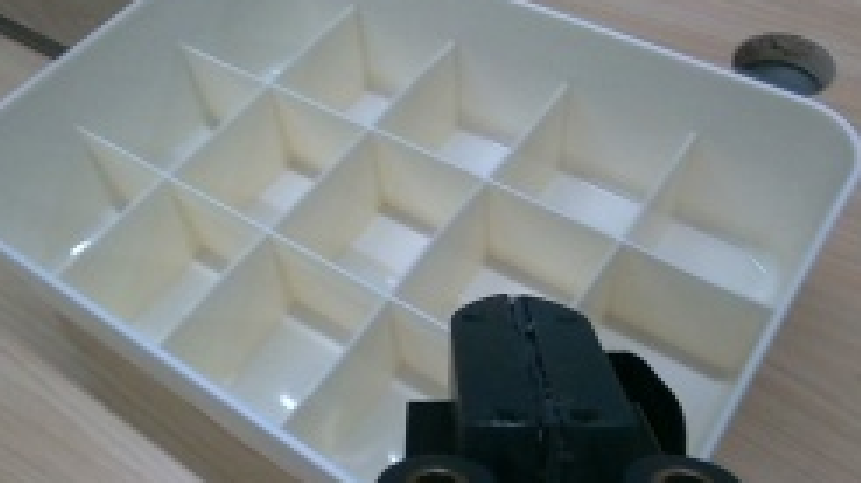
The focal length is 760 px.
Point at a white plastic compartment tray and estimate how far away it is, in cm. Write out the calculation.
Position in the image: (351, 190)
Edges: (3, 102), (753, 366)
Span in the image = √((753 - 3)² + (366 - 102)²) = 795 px
True span ≈ 30.9 cm
Distance from the camera = focal length × true span / span in the image = 760 × 30.9 / 795 = 29.5 cm
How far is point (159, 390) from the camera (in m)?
0.311
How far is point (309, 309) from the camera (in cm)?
32.3
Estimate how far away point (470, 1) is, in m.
0.318
